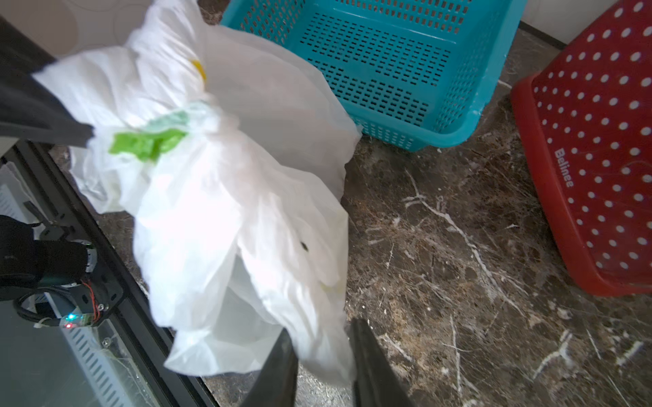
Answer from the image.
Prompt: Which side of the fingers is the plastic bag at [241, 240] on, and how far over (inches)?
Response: Left: 1.0 inches.

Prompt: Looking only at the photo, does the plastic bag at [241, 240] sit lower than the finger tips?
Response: No.

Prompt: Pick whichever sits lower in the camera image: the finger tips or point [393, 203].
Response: The finger tips.

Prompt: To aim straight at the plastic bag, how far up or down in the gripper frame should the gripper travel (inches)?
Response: Up: 1.8 inches.

